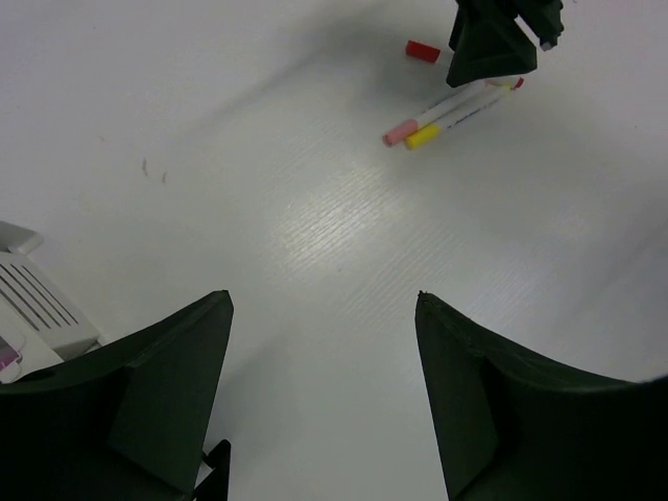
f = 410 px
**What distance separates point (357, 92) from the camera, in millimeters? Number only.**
367

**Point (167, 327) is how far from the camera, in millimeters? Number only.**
106

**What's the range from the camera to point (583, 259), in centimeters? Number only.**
40.4

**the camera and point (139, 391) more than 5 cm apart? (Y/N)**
Y

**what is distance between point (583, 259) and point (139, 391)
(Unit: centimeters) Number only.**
43.0

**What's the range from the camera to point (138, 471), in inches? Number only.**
3.3

